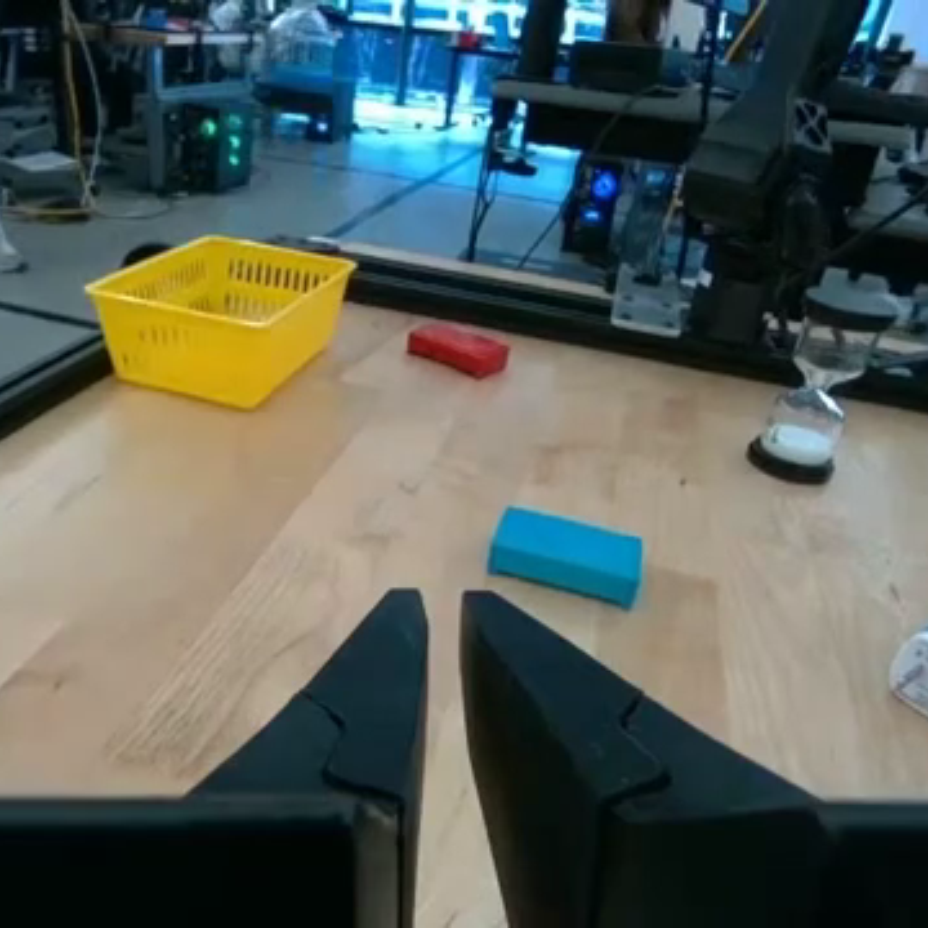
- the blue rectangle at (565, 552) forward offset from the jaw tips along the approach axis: 220 mm
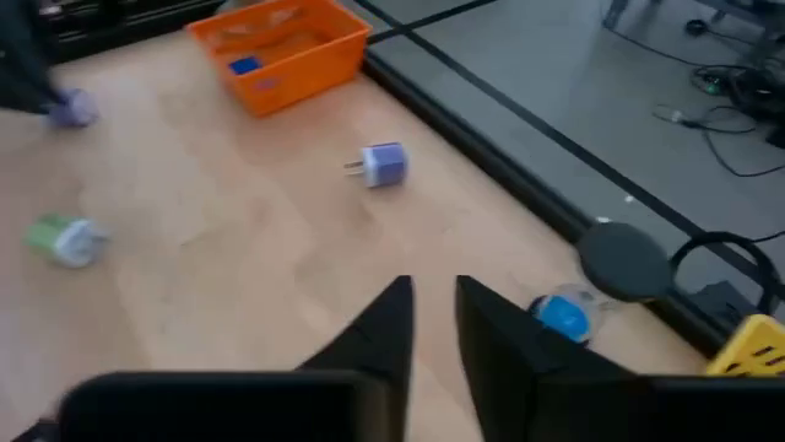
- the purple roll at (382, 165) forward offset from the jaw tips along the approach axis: 230 mm
